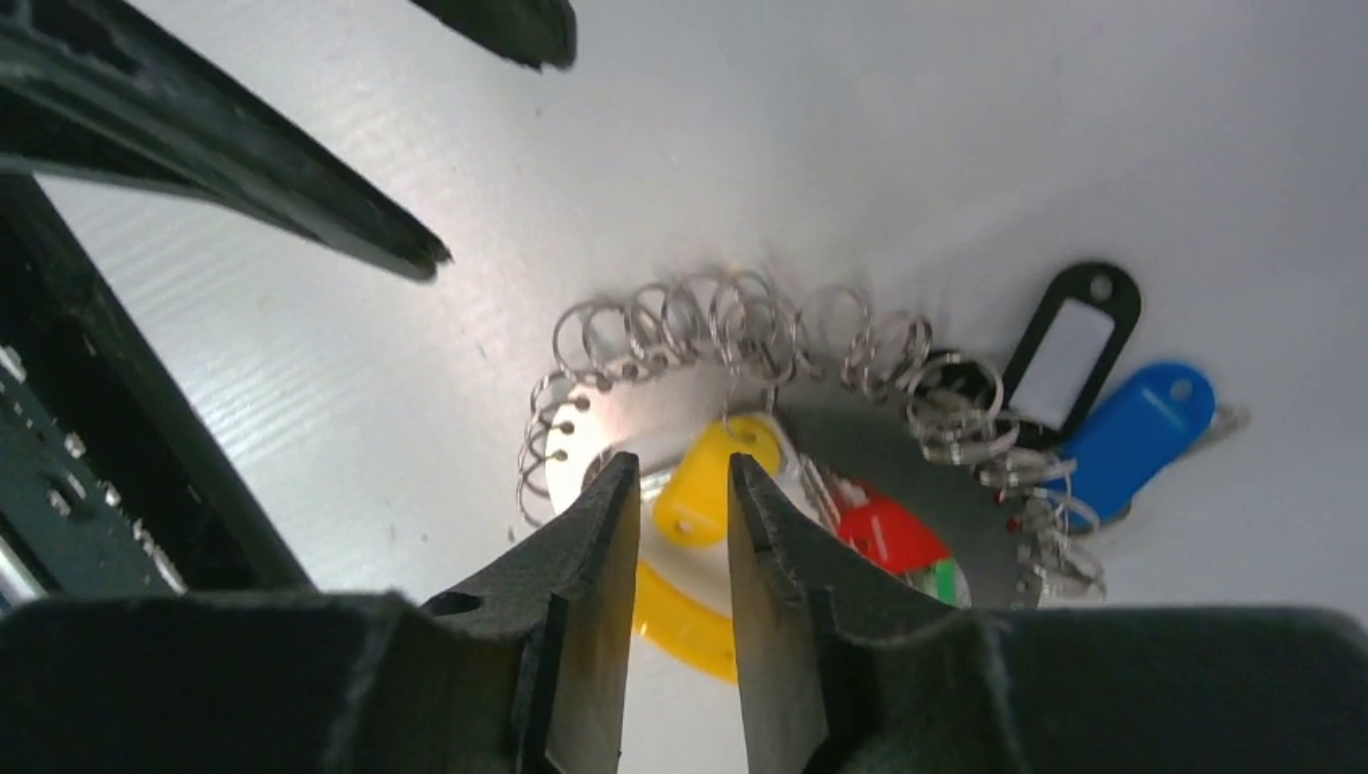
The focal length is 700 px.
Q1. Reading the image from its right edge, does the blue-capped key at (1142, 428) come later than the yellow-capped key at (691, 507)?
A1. No

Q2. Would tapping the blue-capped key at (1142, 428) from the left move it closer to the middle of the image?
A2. No

